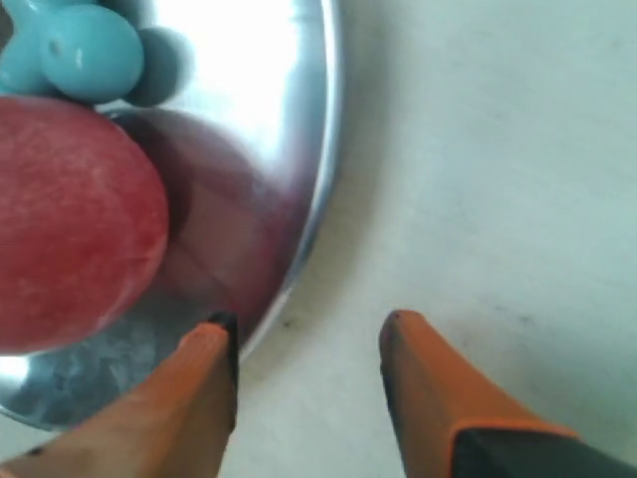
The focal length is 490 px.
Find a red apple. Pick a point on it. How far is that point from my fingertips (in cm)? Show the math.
Where the fingertips would meet: pixel (315, 348), depth ≈ 12.0 cm
Red apple: pixel (85, 208), depth ≈ 13.7 cm
Forward = object depth − fingertip depth = 13.7 − 12.0 = 1.7 cm
Right of the fingertips ≈ -6.4 cm
Down from the fingertips ≈ -3.4 cm
Distance = √(forward² + right² + down²) = √(1.7² + (-6.4)² + (-3.4)²) = 7.4 cm
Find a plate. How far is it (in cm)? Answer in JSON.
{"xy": [233, 109], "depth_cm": 16.4}
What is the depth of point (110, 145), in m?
0.15
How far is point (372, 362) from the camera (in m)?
0.16
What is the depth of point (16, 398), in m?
0.21
